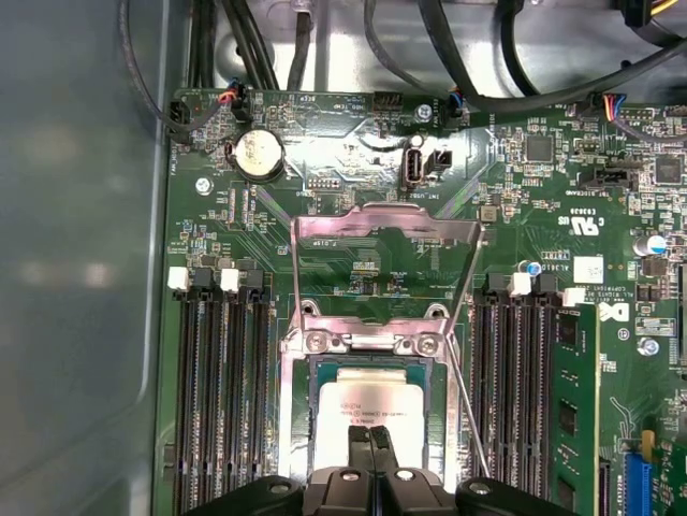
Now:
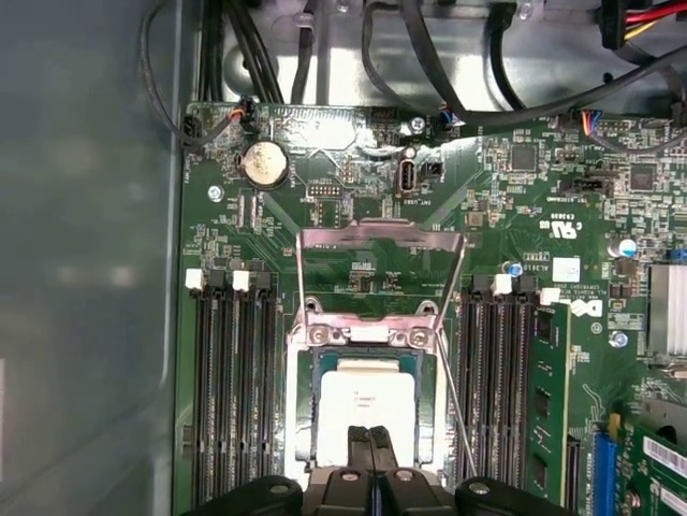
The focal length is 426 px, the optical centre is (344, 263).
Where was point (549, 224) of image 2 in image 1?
[568, 219]
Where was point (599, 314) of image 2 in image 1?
[626, 318]
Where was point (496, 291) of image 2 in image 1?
[514, 292]
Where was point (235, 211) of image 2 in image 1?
[225, 205]
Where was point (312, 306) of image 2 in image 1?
[310, 310]
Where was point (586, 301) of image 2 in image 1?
[611, 304]
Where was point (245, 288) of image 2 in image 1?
[234, 289]
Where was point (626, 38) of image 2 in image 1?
[652, 13]
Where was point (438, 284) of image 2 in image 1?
[448, 285]
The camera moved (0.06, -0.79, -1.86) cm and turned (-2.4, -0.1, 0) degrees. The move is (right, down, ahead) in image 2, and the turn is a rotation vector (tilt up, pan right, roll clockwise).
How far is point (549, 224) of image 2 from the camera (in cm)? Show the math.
Same point in image 1: (568, 219)
Lens distortion: small
With the camera's turn undone = (568, 219) rotated by (2.4, 0.1, 0) degrees = (570, 201)
Disparity in y = 201 - 224 = -23 px
Pixels from centre = 201 - 263 = -62 px
Depth = (focal length * move down - pixels from centre * move ahead) / disparity = (426 * (-0.79) - (-62) * (-1.86)) / (-23) = (-336.54 - 115.32) / (-23) = -451.86 / (-23) = 19.6 cm
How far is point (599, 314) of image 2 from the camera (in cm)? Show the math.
Same point in image 1: (626, 318)
Lens distortion: small
With the camera's turn undone = (626, 318) rotated by (2.4, 0.1, 0) degrees = (626, 300)
Disparity in x = 626 - 599 = 27 px
Pixels from centre = 626 - 344 = 282 px
Depth = (focal length * move right - pixels from centre * move ahead) / disparity = (426 * 0.06 - 282 * (-1.86)) / 27 = (25.56 - (-524.52)) / 27 = 550.08 / 27 = 20.4 cm
